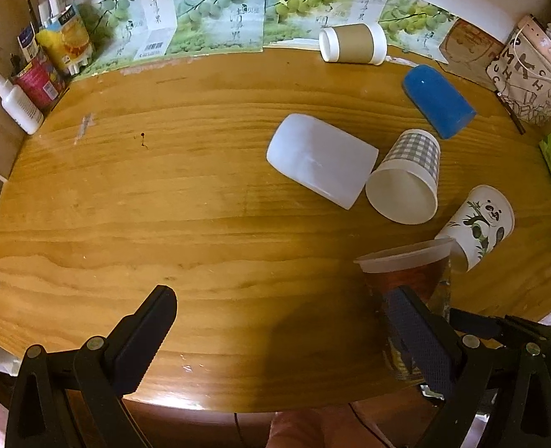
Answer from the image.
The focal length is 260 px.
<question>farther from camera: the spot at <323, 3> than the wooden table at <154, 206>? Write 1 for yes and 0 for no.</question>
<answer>1</answer>
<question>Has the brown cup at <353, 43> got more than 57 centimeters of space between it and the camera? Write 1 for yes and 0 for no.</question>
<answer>0</answer>
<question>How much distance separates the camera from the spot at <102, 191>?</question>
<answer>23.7 centimeters.</answer>
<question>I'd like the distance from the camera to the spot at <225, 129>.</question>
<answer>26.5 centimeters.</answer>
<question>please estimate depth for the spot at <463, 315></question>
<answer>16.7 centimeters.</answer>
